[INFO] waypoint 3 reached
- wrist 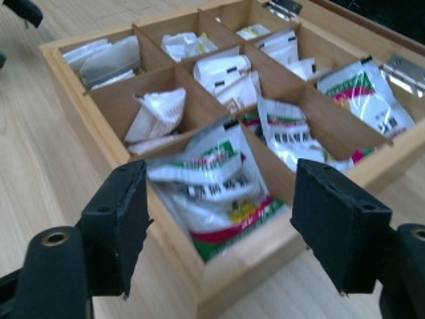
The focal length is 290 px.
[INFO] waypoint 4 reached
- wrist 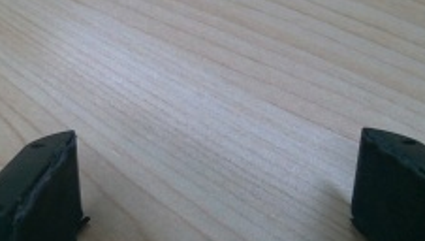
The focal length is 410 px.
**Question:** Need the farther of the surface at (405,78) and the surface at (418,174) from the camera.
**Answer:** For the surface at (405,78) versus the surface at (418,174), the deeper object is the surface at (405,78).

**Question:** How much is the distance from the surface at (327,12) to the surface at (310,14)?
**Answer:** The distance of the surface at (327,12) from the surface at (310,14) is about 0.6 cm.

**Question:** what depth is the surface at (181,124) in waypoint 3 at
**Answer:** In camera coordinates, the surface at (181,124) in waypoint 3 has a depth of 23.5 cm.

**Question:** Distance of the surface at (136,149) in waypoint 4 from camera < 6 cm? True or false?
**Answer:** False.

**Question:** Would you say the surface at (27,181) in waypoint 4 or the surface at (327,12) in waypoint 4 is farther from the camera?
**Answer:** For the surface at (27,181) in waypoint 4 versus the surface at (327,12) in waypoint 4, the deeper object is the surface at (327,12) in waypoint 4.

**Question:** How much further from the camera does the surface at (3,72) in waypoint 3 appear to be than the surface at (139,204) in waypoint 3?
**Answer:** Compared with the surface at (139,204) in waypoint 3, the surface at (3,72) in waypoint 3 is farther from the lens by 22.9 cm.

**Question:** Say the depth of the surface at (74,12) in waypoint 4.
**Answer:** The surface at (74,12) in waypoint 4 lies at roughly 13.7 cm from the camera.

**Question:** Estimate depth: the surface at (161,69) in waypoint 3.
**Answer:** The distance between the lens and the surface at (161,69) in waypoint 3 is 21.4 cm.

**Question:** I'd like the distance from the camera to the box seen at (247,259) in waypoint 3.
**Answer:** Seen from the camera, the box seen at (247,259) in waypoint 3 lies at a depth of 12.8 cm.

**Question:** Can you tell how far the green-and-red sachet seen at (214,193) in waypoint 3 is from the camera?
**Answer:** The image puts the green-and-red sachet seen at (214,193) in waypoint 3 at a depth of 16.0 cm.

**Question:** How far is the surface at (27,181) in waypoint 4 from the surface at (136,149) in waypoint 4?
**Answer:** The 3D distance between the surface at (27,181) in waypoint 4 and the surface at (136,149) in waypoint 4 comes to 4.8 cm.

